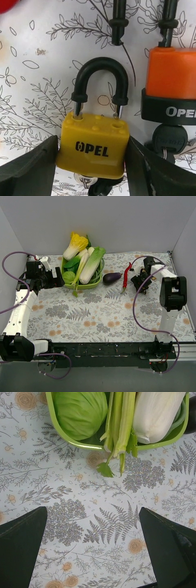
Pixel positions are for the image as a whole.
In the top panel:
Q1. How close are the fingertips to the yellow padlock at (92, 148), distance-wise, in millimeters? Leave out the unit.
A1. 26

